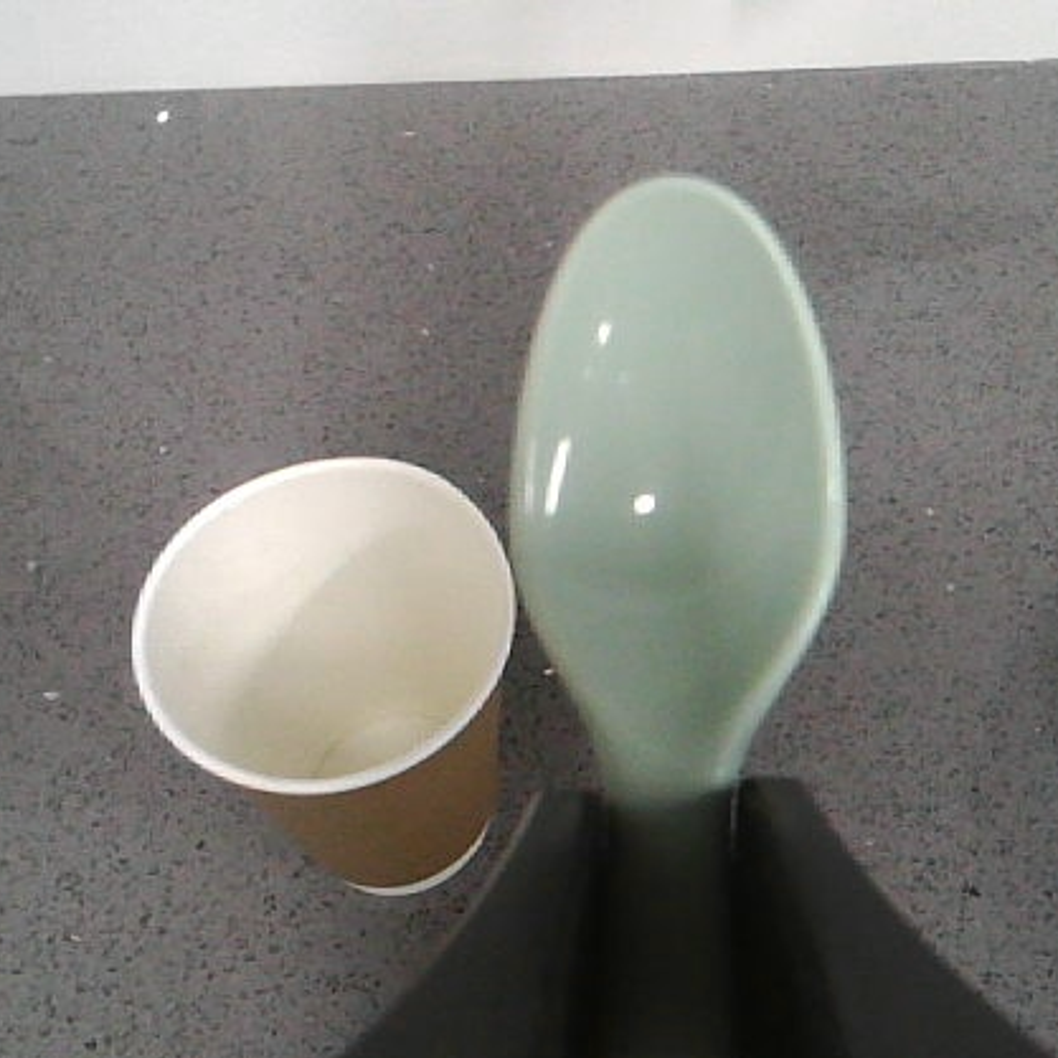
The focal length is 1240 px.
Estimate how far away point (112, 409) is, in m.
0.481
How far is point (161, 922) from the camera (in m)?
0.379
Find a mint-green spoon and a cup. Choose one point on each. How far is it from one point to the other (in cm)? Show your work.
Mint-green spoon: pixel (676, 493), depth ≈ 12.6 cm
Cup: pixel (326, 620), depth ≈ 34.9 cm
Offset across the image ≈ 9.8 cm
Depth offset = 34.9 − 12.6 = 22.3 cm
Total distance = √(offset across the image² + depth offset²) = √(9.8² + 22.3²) = 24.4 cm
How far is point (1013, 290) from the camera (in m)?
0.528
